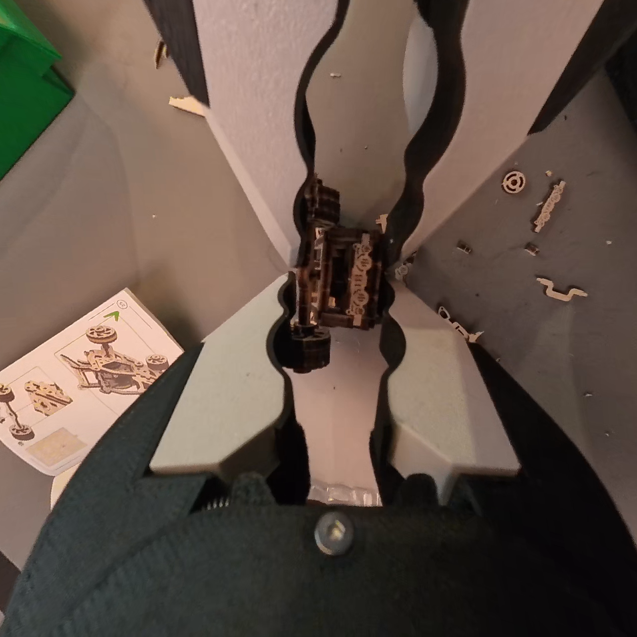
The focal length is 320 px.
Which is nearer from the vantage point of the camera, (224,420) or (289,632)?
(289,632)

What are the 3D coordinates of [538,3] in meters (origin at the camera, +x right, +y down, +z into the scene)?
(0.039, -0.055, 0.052)

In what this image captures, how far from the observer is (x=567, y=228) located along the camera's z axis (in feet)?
0.627

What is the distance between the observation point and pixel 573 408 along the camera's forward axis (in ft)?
0.693

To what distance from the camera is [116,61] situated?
8.24 inches

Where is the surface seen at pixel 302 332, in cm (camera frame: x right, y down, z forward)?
(-0.6, 0.5, 12.6)

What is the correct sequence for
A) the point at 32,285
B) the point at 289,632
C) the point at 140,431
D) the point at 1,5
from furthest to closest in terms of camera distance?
the point at 32,285 > the point at 1,5 > the point at 140,431 > the point at 289,632

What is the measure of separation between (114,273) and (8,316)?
9.2cm

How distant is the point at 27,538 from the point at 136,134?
1.105 feet

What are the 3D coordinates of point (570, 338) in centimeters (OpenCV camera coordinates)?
(16.7, 1.2, 20.3)

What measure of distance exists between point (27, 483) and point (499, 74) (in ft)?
1.289

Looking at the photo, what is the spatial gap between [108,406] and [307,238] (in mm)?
210

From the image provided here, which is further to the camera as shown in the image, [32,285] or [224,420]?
[32,285]

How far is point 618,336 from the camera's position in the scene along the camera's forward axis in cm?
19.9

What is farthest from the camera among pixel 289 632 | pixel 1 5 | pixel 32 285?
pixel 32 285

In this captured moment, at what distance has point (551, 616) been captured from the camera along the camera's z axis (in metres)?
0.041

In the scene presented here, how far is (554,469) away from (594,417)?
212 mm

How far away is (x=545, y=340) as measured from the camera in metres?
0.206

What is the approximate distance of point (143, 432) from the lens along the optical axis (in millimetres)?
72

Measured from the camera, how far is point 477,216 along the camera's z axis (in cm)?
19.7

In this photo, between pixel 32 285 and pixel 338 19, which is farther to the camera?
pixel 32 285

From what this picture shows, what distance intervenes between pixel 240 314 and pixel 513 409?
0.265 feet

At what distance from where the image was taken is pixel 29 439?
255 millimetres
